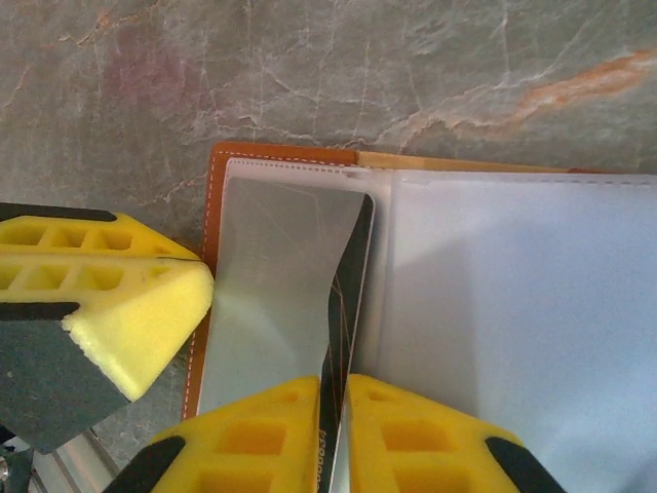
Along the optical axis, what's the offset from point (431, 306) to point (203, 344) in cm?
approximately 4.8 cm
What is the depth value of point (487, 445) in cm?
approximately 6.1 cm
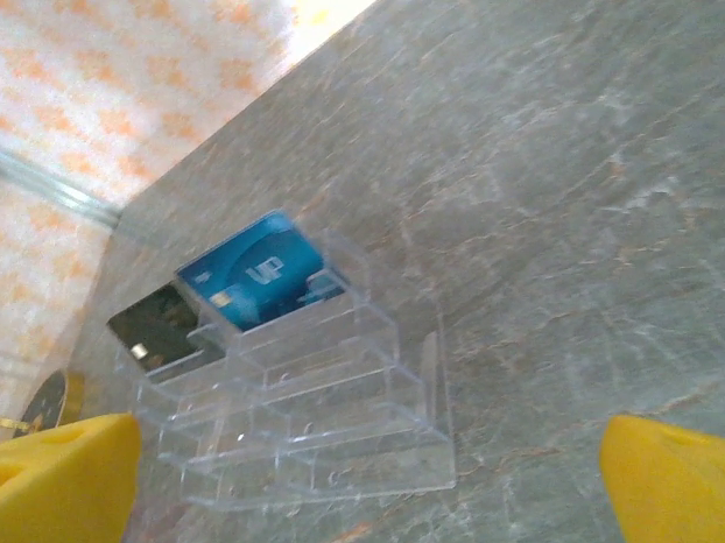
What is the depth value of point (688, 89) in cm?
approximately 22.6 cm
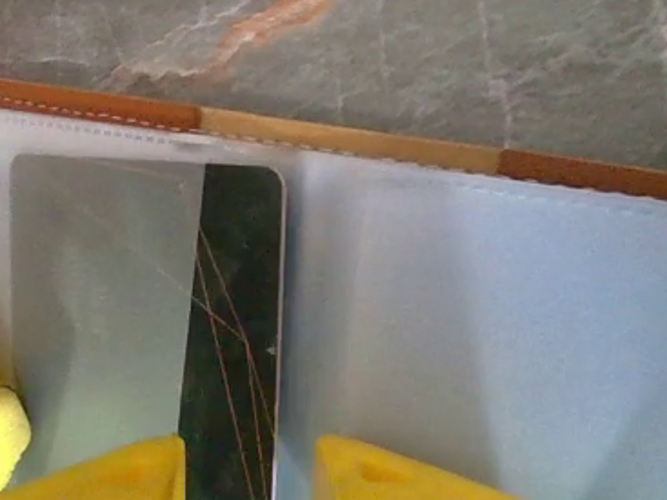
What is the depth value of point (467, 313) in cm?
approximately 8.8 cm
